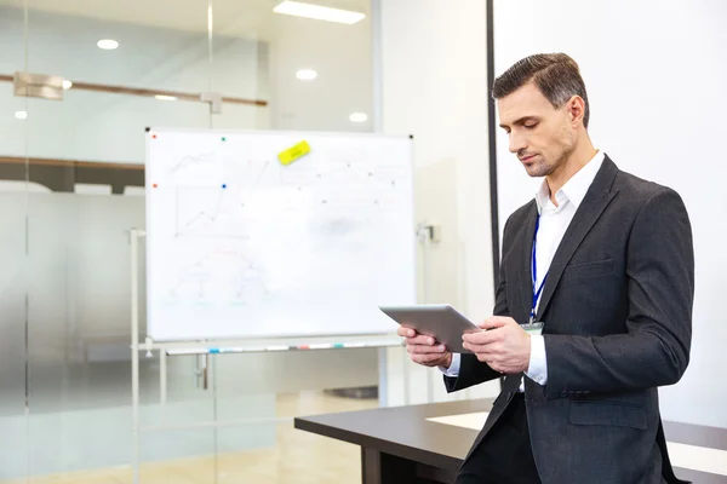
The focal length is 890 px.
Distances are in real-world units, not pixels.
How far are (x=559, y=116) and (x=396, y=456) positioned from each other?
3.68ft

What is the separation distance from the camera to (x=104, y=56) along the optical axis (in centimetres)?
401

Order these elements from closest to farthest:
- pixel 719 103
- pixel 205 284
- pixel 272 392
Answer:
pixel 719 103 < pixel 205 284 < pixel 272 392

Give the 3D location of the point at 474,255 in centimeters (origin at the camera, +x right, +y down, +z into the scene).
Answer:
(49, 6, 394)

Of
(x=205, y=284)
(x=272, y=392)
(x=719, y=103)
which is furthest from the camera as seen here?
(x=272, y=392)

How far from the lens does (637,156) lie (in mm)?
2861

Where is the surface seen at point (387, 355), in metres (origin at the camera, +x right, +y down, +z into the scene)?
(0.12, 0.57, 4.46)

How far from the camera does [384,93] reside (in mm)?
4523

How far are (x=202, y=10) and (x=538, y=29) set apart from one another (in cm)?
166

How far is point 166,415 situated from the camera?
4.02 m

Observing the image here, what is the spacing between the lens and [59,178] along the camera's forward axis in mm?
3869

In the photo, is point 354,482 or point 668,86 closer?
point 668,86

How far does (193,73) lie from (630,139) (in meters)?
2.15

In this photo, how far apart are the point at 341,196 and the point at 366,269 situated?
1.09ft

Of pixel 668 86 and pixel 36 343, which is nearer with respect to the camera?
pixel 668 86

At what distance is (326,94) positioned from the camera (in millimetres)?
4418

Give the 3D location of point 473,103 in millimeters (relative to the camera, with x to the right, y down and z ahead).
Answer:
(485, -614, 3945)

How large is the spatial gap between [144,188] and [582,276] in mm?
2796

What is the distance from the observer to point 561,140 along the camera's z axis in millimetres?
1712

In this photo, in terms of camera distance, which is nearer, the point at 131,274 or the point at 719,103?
the point at 719,103

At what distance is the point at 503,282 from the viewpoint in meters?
1.93

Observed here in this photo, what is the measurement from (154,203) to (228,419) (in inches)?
45.9

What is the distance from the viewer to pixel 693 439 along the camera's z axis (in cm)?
217
